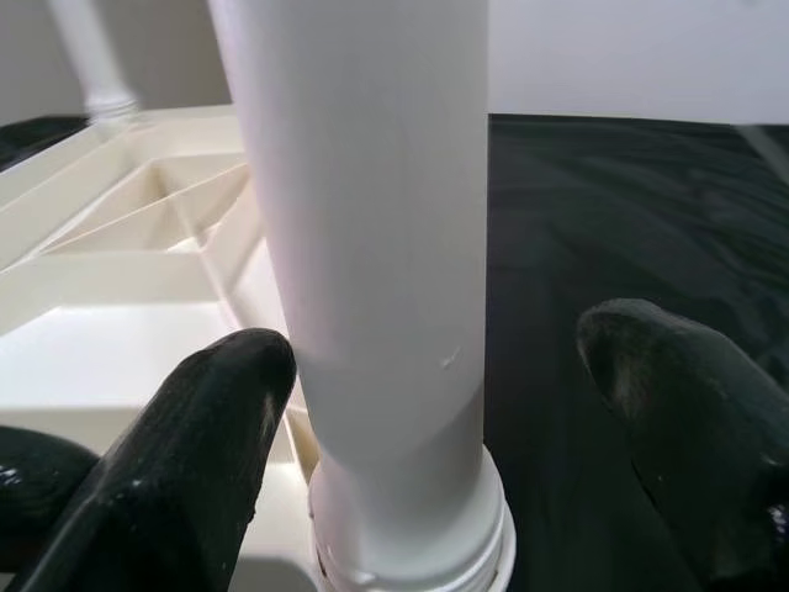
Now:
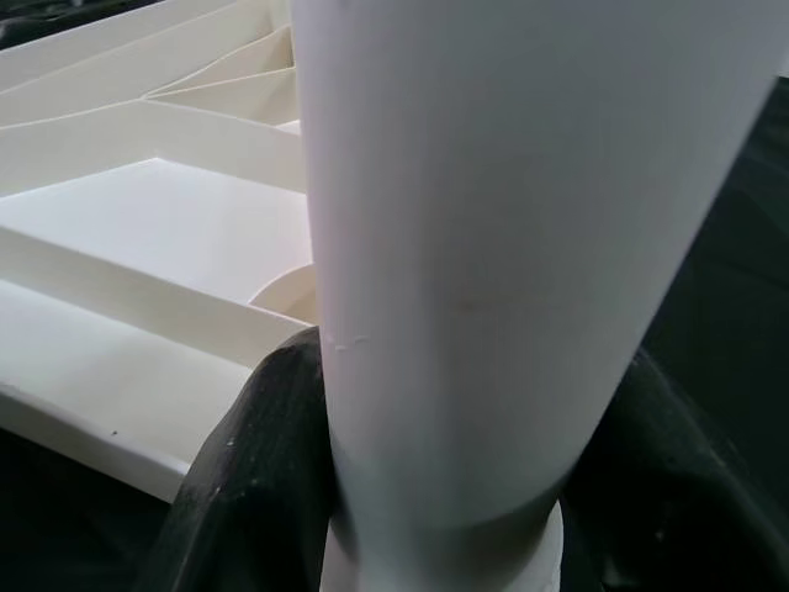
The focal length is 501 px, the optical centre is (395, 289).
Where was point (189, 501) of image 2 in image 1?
on the gripper
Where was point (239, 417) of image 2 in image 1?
on the gripper
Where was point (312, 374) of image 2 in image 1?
on the gripper
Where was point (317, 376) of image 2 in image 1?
on the gripper
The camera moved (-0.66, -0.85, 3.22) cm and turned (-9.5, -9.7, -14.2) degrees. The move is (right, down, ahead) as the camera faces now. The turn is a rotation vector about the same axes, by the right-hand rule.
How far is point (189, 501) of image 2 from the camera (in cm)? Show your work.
In image 1: it moves with the camera, so can't triangulate
Depth ≈ 5.6 cm
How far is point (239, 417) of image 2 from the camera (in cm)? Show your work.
In image 1: it moves with the camera, so can't triangulate
Depth ≈ 6.2 cm
